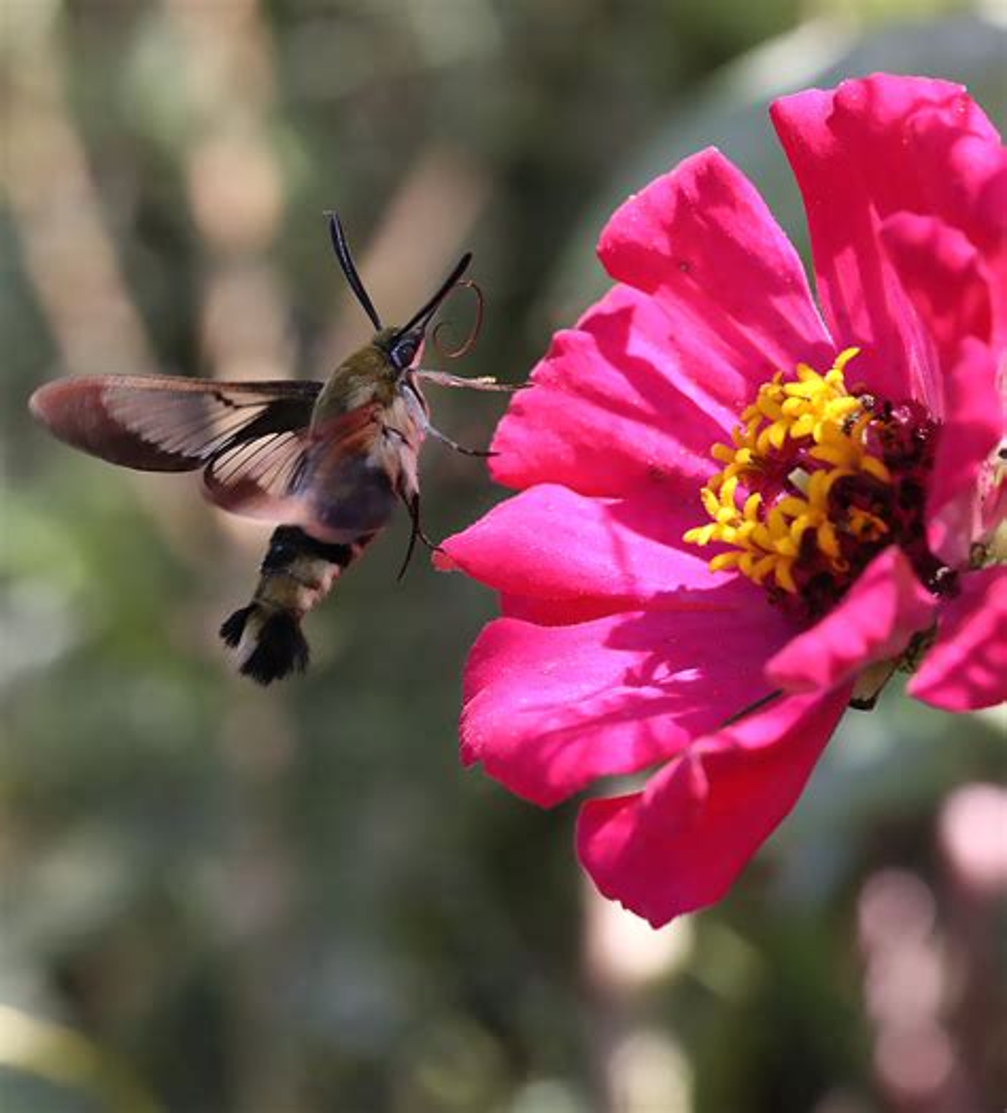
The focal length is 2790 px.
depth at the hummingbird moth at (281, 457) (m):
0.23
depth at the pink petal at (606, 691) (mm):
215
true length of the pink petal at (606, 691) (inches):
1
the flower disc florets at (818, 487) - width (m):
0.02
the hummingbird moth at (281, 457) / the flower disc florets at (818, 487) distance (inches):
2
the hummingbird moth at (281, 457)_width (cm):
4
